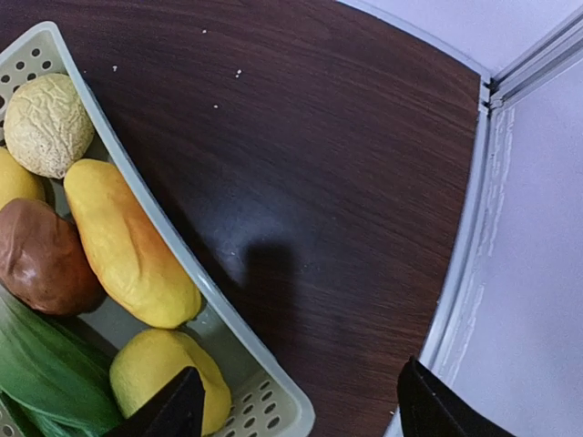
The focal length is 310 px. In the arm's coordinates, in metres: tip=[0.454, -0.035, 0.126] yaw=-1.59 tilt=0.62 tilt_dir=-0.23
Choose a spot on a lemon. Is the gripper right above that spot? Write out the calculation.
Lemon: at (157, 354)
Where the gripper would land: (275, 327)
Gap right in the picture ≈ -0.066 m
Gap up in the picture ≈ -0.006 m
Picture right, in the arm's axes = (cos(yaw), sin(yaw)) = (cos(-1.59), sin(-1.59)) = (-0.019, -1.000)
Picture up, in the arm's axes = (-sin(yaw), cos(yaw)) = (1.000, -0.019)
Move = gap right · picture right + gap up · picture up = -0.066 · (-0.019, -1.000) + (-0.006) · (1.000, -0.019) = (-0.005, 0.066) m
Target = tip + move = (0.454, -0.035) + (-0.005, 0.066) = (0.449, 0.031) m
Length of the move = √((-0.005)² + 0.066²) = 0.066 m
Lined up (within 0.02 m)? 0.066 ≥ 0.02, so no
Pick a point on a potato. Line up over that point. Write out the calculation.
Potato: at (46, 270)
Where the gripper would land: (275, 327)
Gap right in the picture ≈ -0.133 m
Gap up in the picture ≈ 0.033 m
Picture right, in the arm's axes = (cos(yaw), sin(yaw)) = (cos(-1.59), sin(-1.59)) = (-0.019, -1.000)
Picture up, in the arm's axes = (-sin(yaw), cos(yaw)) = (1.000, -0.019)
Move = gap right · picture right + gap up · picture up = -0.133 · (-0.019, -1.000) + 0.033 · (1.000, -0.019) = (0.036, 0.132) m
Target = tip + move = (0.454, -0.035) + (0.036, 0.132) = (0.490, 0.097) m
Length of the move = √(0.036² + 0.132²) = 0.137 m
Lined up to begin with (within 0.02 m)? 0.137 ≥ 0.02, so no
